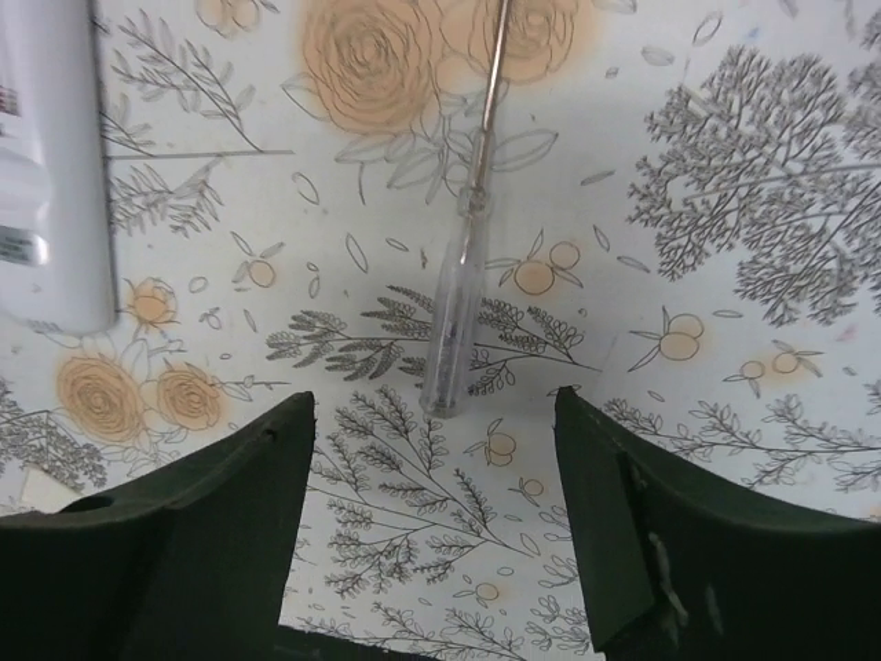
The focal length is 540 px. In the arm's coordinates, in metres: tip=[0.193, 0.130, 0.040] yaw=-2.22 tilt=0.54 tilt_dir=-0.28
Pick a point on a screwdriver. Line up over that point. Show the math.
Screwdriver: at (457, 299)
Where the gripper would land: (457, 361)
Gap right in the image ≈ 0.000 m
Gap up in the image ≈ 0.021 m
Image right, in the arm's axes = (cos(yaw), sin(yaw)) = (cos(-2.22), sin(-2.22)) = (-0.605, -0.797)
Image up, in the arm's axes = (-sin(yaw), cos(yaw)) = (0.797, -0.605)
Move = gap right · image right + gap up · image up = 0.000 · (-0.605, -0.797) + 0.021 · (0.797, -0.605) = (0.017, -0.013) m
Target = tip + move = (0.193, 0.130) + (0.017, -0.013) = (0.210, 0.117) m
Distance to move = √(0.017² + (-0.013)²) = 0.021 m
Already lined up (within 0.02 m)? 0.021 ≥ 0.02, so no
